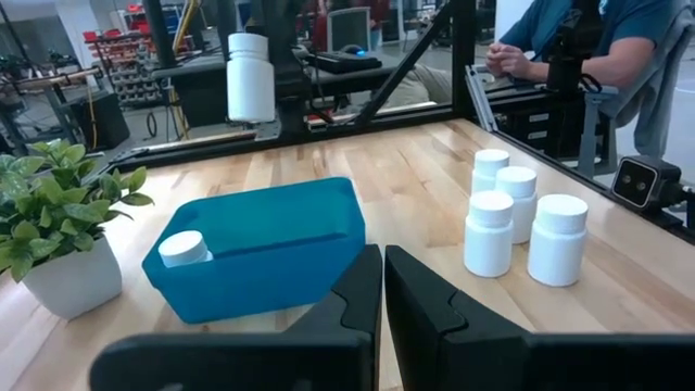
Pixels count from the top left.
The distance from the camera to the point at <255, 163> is 70 cm.
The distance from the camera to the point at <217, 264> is 28 cm.
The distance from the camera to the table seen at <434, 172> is 56 cm.
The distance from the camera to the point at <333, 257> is 29 cm.
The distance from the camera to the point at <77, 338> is 31 cm.
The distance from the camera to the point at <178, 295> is 29 cm.
